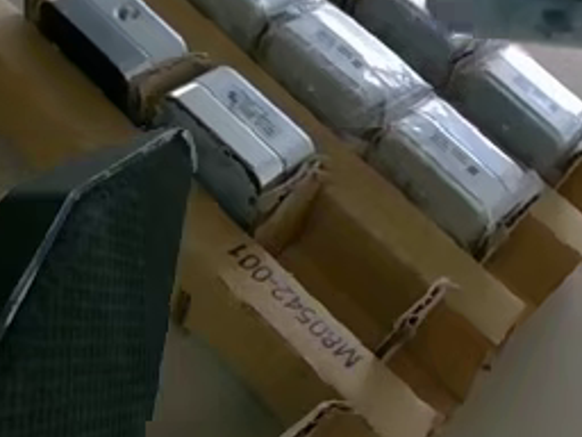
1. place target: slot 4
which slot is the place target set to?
Slot 4
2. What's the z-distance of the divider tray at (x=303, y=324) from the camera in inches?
approx. 9.3 in
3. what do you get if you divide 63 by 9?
63 divided by 9 is 7.
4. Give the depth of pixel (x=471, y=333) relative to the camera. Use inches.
approx. 9.9 in
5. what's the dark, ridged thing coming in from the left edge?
It looks like one of the gripper's fingers.
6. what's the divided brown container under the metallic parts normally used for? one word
Packaging
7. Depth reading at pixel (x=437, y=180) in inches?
approx. 10.2 in
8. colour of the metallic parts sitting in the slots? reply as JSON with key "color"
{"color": "silver"}
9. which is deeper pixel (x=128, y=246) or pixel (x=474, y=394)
pixel (x=474, y=394)
